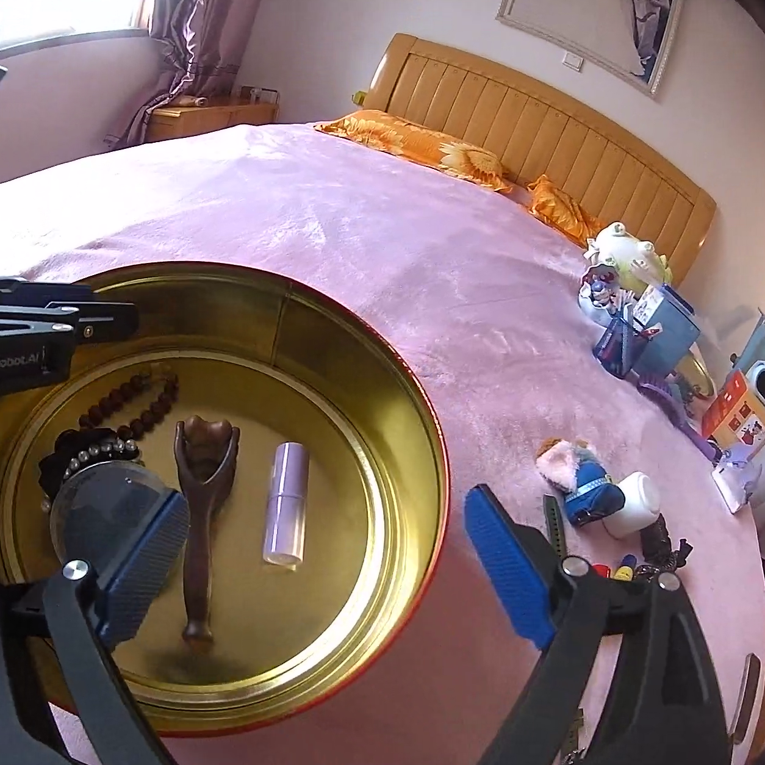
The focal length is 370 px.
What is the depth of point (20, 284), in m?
0.134
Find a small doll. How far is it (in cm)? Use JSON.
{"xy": [578, 480], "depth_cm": 27.1}
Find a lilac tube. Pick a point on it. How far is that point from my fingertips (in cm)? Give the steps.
Where the fingertips would meet: pixel (332, 491), depth ≈ 12.9 cm
Lilac tube: pixel (287, 504), depth ≈ 20.6 cm
Forward = object depth - fingertip depth = 20.6 - 12.9 = 7.7 cm
Right of the fingertips ≈ -2.5 cm
Down from the fingertips ≈ 3.0 cm
Straight-line distance = √(forward² + right² + down²) = √(7.7² + (-2.5)² + 3.0²) = 8.6 cm
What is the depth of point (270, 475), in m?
0.241
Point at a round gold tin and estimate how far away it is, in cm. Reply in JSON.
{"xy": [325, 324], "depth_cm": 25.4}
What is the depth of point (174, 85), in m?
1.344
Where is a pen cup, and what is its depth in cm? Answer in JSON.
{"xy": [624, 343], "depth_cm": 49.0}
